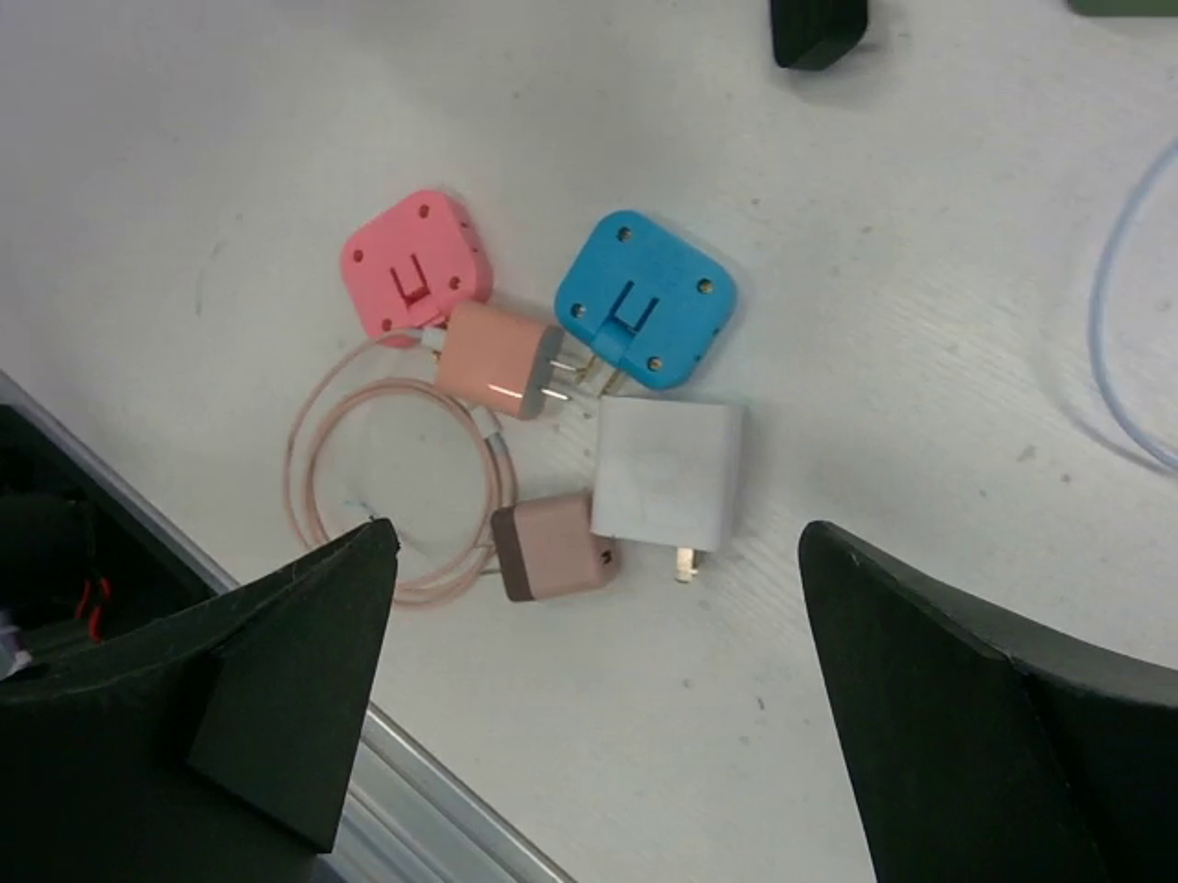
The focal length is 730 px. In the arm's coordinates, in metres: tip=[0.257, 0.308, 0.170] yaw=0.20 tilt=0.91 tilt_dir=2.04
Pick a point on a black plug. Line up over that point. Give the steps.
Black plug: pixel (818, 28)
Spot straight below the gripper: (713, 498)
Offset right in the picture ~ 0.038 m
Offset up in the picture ~ 0.160 m
Picture right, in the arm's axes = (cos(yaw), sin(yaw)) = (cos(0.20), sin(0.20)) = (0.980, 0.199)
Picture up, in the arm's axes = (-sin(yaw), cos(yaw)) = (-0.199, 0.980)
Move = offset right * picture right + offset up * picture up = 0.038 * (0.980, 0.199) + 0.160 * (-0.199, 0.980) = (0.005, 0.164) m
Goal = tip + move = (0.257, 0.308) + (0.005, 0.164) = (0.262, 0.472) m
Distance to move = sqrt(0.005**2 + 0.164**2) = 0.164 m
Lined up before the move (within 0.02 m)? 0.164 >= 0.02, so no
